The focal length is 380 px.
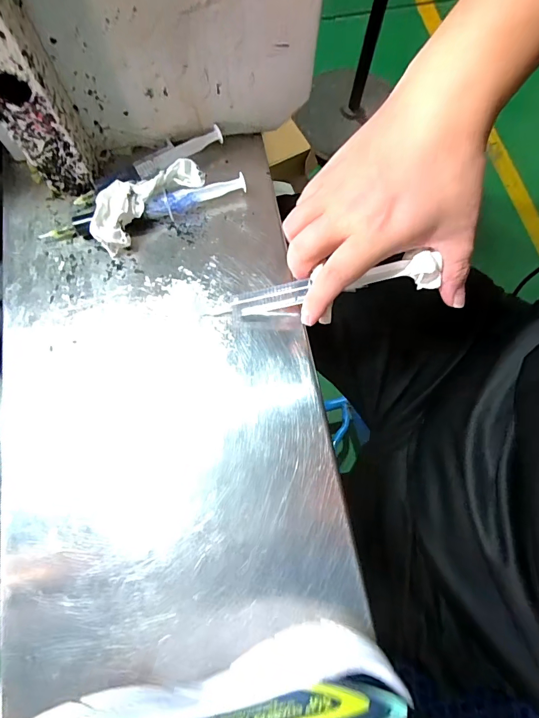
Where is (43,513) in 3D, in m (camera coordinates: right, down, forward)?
(-0.156, 0.107, 0.262)

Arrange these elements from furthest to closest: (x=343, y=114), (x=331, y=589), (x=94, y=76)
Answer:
1. (x=343, y=114)
2. (x=94, y=76)
3. (x=331, y=589)

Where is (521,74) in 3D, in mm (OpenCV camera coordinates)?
(135, -153, 204)

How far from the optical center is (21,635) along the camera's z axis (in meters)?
0.24

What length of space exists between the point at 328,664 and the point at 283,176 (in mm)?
1185

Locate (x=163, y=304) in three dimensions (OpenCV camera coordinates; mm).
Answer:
(-87, -45, 313)

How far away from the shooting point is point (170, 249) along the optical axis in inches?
12.79

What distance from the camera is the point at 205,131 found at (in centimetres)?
34.8

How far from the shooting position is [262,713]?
0.17 meters

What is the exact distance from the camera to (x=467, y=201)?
0.22 meters

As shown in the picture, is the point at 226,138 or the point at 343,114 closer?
the point at 226,138

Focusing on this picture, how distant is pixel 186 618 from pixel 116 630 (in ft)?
0.15

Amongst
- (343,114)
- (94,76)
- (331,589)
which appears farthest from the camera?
(343,114)

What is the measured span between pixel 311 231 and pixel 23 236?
25.1 centimetres

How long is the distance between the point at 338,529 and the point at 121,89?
37.3 cm

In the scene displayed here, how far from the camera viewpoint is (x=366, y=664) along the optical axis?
208 millimetres

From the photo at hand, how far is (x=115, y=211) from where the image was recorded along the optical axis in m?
0.30

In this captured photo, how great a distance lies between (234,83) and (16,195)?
0.21m

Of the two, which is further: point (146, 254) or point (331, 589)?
point (146, 254)

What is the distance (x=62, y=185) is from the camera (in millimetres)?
327

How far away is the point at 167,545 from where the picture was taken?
0.26 meters

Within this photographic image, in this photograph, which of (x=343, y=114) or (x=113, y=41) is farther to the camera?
(x=343, y=114)

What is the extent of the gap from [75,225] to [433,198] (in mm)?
274
